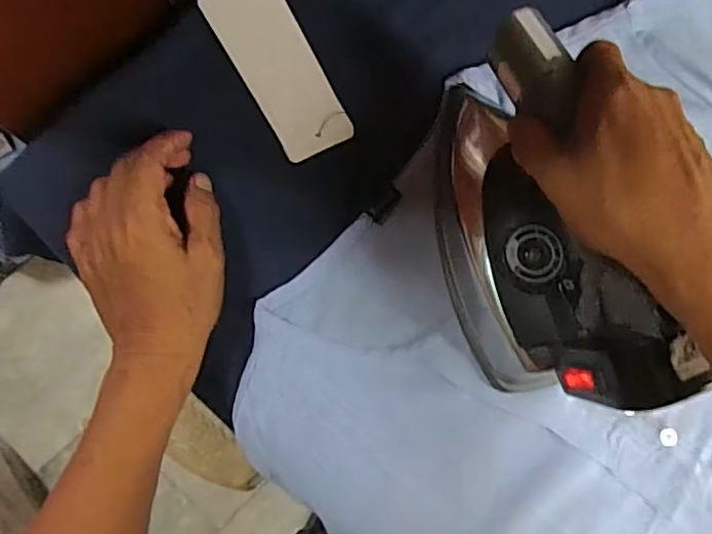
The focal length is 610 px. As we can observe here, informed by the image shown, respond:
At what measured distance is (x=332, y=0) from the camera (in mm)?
402

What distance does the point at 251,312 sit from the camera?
0.366 m

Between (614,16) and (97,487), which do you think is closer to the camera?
(97,487)

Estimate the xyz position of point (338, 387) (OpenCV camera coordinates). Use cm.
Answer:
(-1.0, 7.3, 36.8)

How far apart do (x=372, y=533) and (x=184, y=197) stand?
0.225 meters

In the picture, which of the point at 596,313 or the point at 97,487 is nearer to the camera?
the point at 596,313

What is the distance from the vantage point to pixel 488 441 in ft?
1.217

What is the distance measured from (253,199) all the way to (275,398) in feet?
0.398

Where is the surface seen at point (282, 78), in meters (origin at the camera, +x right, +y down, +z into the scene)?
(-0.046, -0.119, 0.393)

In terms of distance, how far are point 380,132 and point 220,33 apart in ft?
0.386

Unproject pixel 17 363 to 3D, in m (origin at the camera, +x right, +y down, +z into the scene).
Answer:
(-0.623, 0.179, 1.173)

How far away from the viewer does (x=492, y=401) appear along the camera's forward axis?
1.226 ft

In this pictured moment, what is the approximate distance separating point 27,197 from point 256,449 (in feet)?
0.703

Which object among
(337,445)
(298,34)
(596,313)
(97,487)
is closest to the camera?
(596,313)

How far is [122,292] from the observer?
1.102 feet

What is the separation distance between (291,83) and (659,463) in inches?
13.31

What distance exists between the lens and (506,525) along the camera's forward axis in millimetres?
365

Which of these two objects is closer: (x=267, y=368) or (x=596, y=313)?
(x=596, y=313)

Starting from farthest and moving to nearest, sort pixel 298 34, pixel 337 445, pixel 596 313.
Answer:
pixel 298 34, pixel 337 445, pixel 596 313

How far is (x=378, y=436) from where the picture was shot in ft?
1.202

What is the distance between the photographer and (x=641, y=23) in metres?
0.411

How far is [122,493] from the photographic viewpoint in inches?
12.13
